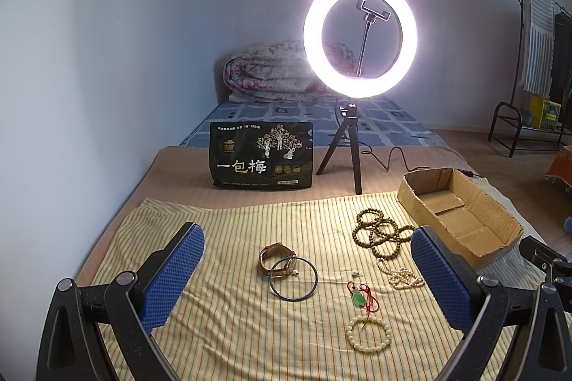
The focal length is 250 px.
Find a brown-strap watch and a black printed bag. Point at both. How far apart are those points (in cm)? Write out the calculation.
Brown-strap watch: pixel (276, 249), depth: about 39.3 cm
Black printed bag: pixel (251, 154), depth: about 54.6 cm
Offset in the image plane: about 17.4 cm
Depth offset = 54.6 - 39.3 = 15.3 cm
Straight-line distance = sqrt(offset in the image plane^2 + depth offset^2) = sqrt(17.4^2 + 15.3^2) = 23.2 cm
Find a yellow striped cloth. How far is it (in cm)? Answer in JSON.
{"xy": [238, 344], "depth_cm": 24.4}
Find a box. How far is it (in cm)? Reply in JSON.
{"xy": [472, 224], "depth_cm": 43.9}
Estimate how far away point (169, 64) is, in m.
0.706
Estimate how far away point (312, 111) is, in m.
1.169
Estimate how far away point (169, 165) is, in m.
0.625
